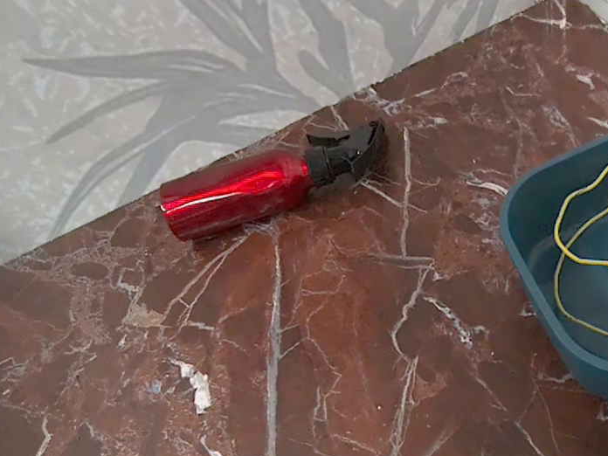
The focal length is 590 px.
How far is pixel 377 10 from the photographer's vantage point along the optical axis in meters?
0.640

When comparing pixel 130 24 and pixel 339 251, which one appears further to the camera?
pixel 130 24

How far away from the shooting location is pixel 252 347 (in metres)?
0.465

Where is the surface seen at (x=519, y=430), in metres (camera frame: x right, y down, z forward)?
(0.134, 0.121, 0.346)

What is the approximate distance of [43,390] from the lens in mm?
511

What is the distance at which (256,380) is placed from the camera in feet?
1.462

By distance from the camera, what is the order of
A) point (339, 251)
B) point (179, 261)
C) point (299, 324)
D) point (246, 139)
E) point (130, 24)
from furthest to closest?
point (246, 139), point (130, 24), point (179, 261), point (339, 251), point (299, 324)

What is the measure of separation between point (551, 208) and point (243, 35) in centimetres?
35.5

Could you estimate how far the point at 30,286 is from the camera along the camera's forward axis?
591mm

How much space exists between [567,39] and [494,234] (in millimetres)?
239

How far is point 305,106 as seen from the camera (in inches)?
26.96

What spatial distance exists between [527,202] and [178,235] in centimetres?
28.9

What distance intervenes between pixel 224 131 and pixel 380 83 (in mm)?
174

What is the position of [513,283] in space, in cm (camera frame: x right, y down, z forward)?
(15.3, 3.8, 41.4)

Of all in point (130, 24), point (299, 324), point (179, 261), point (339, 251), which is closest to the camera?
point (299, 324)

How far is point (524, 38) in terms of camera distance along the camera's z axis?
579 mm

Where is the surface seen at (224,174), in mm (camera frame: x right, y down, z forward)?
(-57, -38, 528)

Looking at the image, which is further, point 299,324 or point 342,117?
point 342,117

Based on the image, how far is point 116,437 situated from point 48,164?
0.953 ft

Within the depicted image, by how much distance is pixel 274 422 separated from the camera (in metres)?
0.418

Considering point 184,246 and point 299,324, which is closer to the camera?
point 299,324

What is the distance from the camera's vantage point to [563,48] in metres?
0.553

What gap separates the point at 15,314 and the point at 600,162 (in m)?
0.489
